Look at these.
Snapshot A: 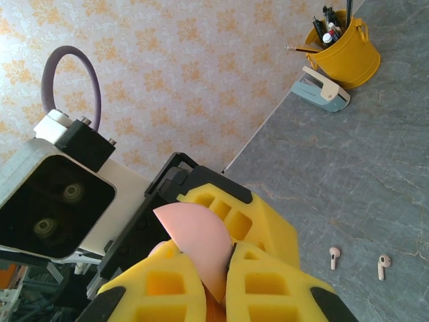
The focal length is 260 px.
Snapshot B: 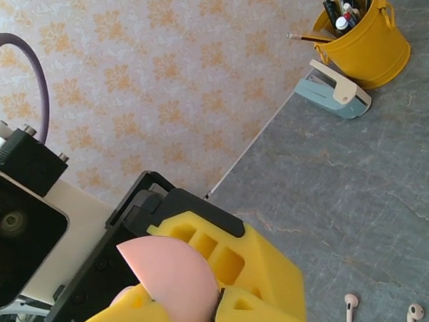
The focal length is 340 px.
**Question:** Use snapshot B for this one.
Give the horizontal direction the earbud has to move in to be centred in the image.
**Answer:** left

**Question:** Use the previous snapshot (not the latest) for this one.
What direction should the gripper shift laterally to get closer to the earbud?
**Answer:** right

